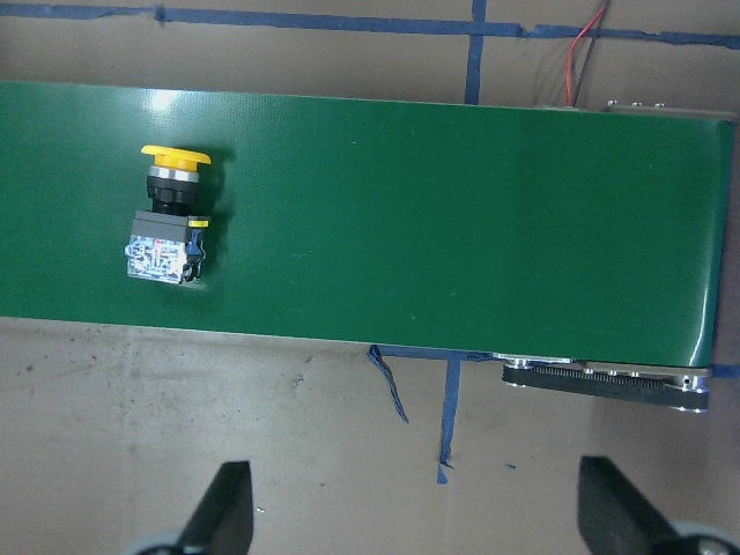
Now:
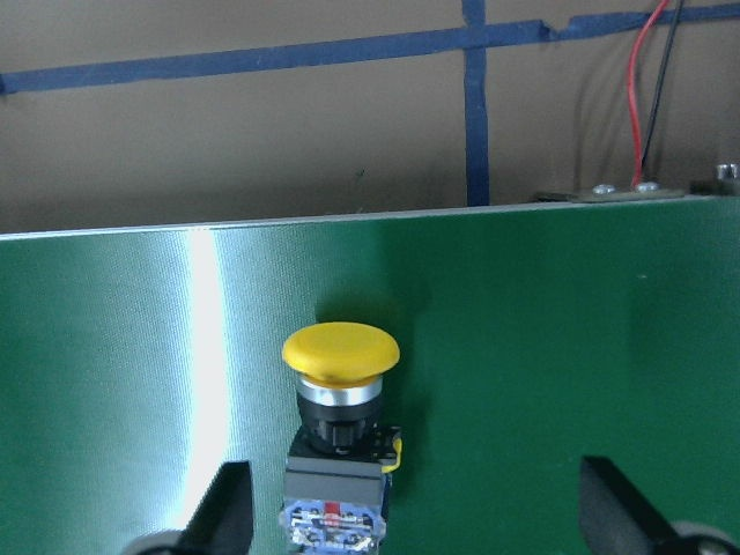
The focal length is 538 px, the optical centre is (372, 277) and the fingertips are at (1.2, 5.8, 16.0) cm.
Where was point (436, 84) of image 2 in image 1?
[450, 52]
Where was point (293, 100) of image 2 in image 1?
[357, 50]
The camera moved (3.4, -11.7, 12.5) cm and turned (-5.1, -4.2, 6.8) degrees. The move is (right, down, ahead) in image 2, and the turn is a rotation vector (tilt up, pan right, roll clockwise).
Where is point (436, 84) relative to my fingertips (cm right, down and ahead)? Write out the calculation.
In image 1: (450, 52)
Lens distortion: small
With the camera's turn undone = (450, 52) rotated by (5.1, 4.2, -6.8) degrees = (463, -20)
Disparity in y = -20 − 84 = -104 px
Pixels from centre = -20 − 277 = -297 px
Depth = (focal length × move down − pixels from centre × move ahead) ÷ disparity = (538 × (-11.7) − (-297) × 12.5) ÷ (-104) = (-6294.6 − (-3712.5)) ÷ (-104) = -2582.1 ÷ (-104) = 24.8 cm
Right of the camera = (x − centre x) × depth ÷ focal length = (436 − 372) × 24.8 ÷ 538 = 3.0 cm
Down from the camera = (y − centre y) × depth ÷ focal length = (84 − 277) × 24.8 ÷ 538 = -8.9 cm
From the fingertips = (right, down, depth) − fingertips = (3.0, -8.9, 24.8) − (1.2, 5.8, 16.0) = (1.8, -14.7, 8.8) cm
Is that point where the fingertips would close? no
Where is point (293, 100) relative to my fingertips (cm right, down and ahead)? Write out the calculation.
In image 1: (357, 50)
Lens distortion: small
With the camera's turn undone = (357, 50) rotated by (5.1, 4.2, -6.8) degrees = (366, -7)
Disparity in y = -7 − 100 = -107 px
Pixels from centre = -7 − 277 = -284 px
Depth = (focal length × move down − pixels from centre × move ahead) ÷ disparity = (538 × (-11.7) − (-284) × 12.5) ÷ (-107) = (-6294.6 − (-3550)) ÷ (-107) = -2744.6 ÷ (-107) = 25.7 cm
Right of the camera = (x − centre x) × depth ÷ focal length = (293 − 372) × 25.7 ÷ 538 = -3.8 cm
Down from the camera = (y − centre y) × depth ÷ focal length = (100 − 277) × 25.7 ÷ 538 = -8.5 cm
From the fingertips = (right, down, depth) − fingertips = (-3.8, -8.5, 25.7) − (1.2, 5.8, 16.0) = (-5.0, -14.3, 9.7) cm
Is that point where the fingertips would close? no
